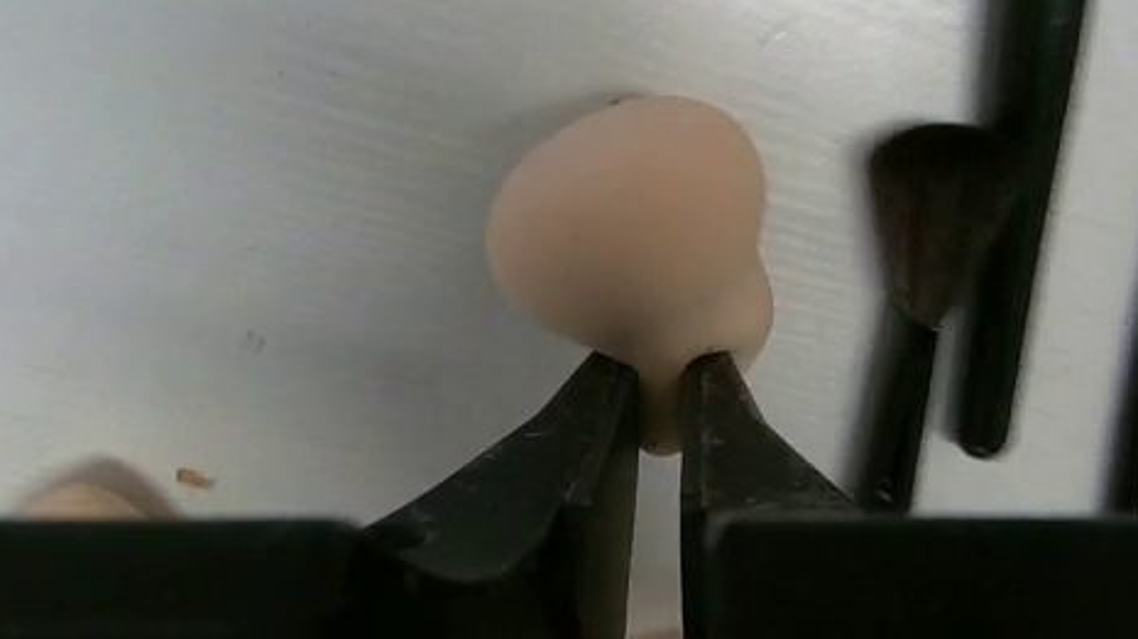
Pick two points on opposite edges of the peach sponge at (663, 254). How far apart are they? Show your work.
Real span ≈ 4.9 cm
Endpoints: (554, 135), (755, 356)
Apparent span = √((755 − 554)² + (356 − 135)²) = 299 px
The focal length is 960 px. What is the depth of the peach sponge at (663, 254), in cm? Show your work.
Depth = focal length × real span ÷ apparent span = 960 × 4.9 ÷ 299 = 15.7 cm
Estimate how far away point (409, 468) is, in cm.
17.6
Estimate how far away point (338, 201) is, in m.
0.160
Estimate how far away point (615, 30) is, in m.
0.155
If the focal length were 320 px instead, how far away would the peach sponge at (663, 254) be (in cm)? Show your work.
Depth = focal length × real span ÷ apparent span = 320 × 4.9 ÷ 299 = 5.2 cm
